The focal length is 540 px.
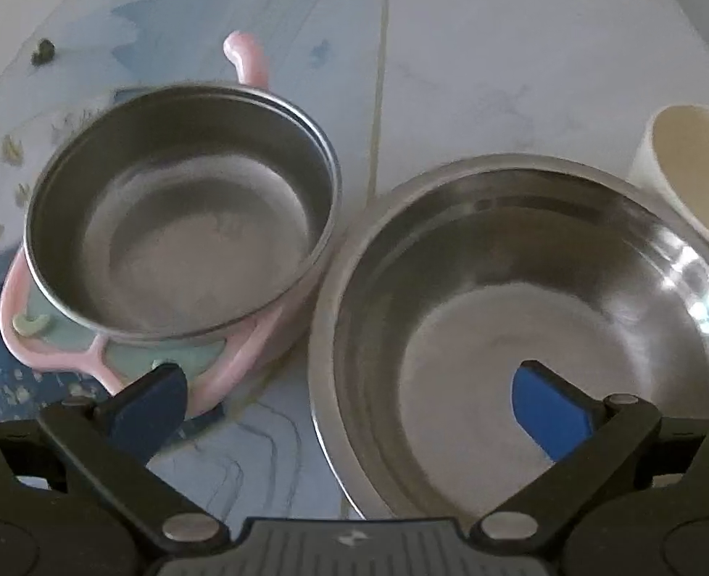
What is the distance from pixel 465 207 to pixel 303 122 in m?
0.080

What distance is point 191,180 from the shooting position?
240mm

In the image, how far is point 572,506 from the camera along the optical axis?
0.066m

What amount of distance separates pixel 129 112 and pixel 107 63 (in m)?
0.172

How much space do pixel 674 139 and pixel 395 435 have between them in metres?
0.226

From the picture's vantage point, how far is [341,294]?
0.197 m

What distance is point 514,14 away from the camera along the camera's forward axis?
39.5 centimetres

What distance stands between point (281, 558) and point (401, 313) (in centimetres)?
18.1

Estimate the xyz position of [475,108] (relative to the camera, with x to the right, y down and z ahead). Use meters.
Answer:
(0.078, -0.114, 0.330)

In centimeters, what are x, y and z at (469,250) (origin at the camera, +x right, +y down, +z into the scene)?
(5.3, -1.7, 24.6)

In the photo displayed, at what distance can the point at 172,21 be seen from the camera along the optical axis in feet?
1.211

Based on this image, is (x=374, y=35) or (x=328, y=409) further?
(x=374, y=35)

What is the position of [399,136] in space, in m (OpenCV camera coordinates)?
(0.027, -0.090, 0.314)

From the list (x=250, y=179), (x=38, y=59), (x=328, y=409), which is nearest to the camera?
(x=328, y=409)

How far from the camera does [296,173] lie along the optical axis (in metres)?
0.227

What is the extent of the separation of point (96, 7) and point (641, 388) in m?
0.483

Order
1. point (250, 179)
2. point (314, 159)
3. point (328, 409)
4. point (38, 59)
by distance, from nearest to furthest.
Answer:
point (328, 409) < point (314, 159) < point (250, 179) < point (38, 59)

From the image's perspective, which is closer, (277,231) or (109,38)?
(277,231)

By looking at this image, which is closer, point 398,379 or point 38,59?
point 398,379

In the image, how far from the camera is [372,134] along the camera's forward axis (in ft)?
1.026

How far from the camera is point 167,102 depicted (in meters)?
0.222

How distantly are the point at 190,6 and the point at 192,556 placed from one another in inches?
16.92

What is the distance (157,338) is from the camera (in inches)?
6.41
